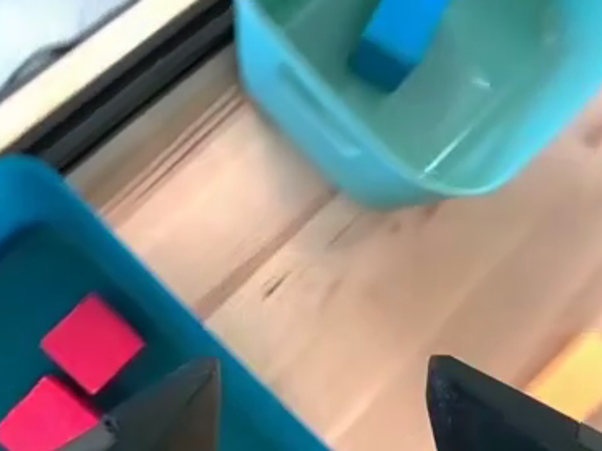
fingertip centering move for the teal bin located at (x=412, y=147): right by 0.057 m, up by 0.031 m
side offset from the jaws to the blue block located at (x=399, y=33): right by 0.044 m
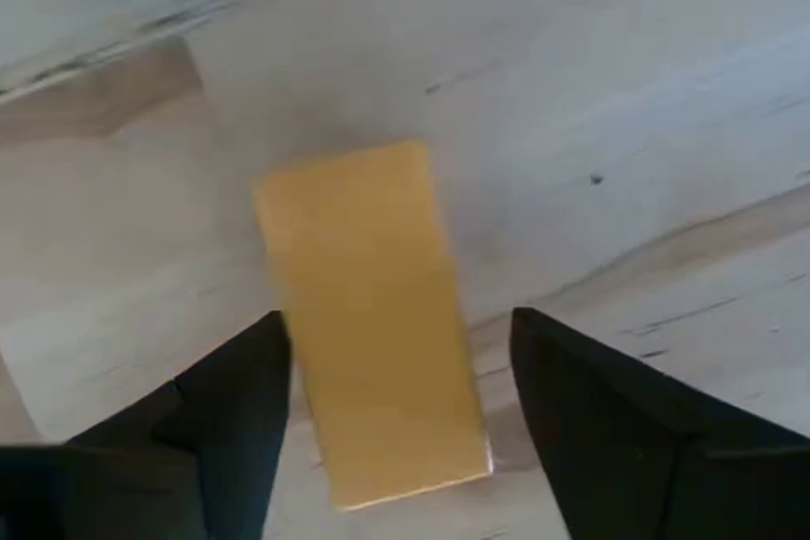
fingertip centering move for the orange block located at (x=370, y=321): left by 0.008 m, up by 0.008 m
